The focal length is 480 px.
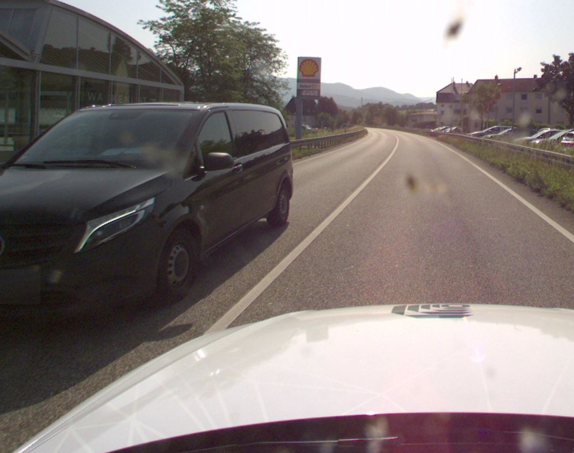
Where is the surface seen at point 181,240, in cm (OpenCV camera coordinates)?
(-95, 10, 522)

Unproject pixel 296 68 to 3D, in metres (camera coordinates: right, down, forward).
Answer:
(0.65, -12.40, 38.36)

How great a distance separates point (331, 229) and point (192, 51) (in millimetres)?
49836

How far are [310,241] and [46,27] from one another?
64.3 ft

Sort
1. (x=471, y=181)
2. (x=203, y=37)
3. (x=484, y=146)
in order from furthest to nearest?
(x=203, y=37) > (x=484, y=146) > (x=471, y=181)

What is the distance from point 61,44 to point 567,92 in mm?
41763

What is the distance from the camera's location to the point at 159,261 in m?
5.38

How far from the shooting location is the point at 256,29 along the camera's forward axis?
6817 cm

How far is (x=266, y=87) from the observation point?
71.3 metres

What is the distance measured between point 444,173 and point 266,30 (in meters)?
61.1

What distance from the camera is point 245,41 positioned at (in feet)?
228

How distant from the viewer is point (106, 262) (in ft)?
17.6

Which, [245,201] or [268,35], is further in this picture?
[268,35]

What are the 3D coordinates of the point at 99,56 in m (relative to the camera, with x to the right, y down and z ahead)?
(-9.88, -9.23, 28.57)

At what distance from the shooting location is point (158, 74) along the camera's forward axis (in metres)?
28.8

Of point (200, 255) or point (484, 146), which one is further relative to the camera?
point (484, 146)

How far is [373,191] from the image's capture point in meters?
11.0

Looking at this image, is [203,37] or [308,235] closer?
[308,235]

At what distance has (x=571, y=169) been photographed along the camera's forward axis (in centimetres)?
973

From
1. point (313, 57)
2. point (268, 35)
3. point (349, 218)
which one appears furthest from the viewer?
point (268, 35)

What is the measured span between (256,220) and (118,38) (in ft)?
72.2

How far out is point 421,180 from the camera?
42.3ft

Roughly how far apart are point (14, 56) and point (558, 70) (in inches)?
1694
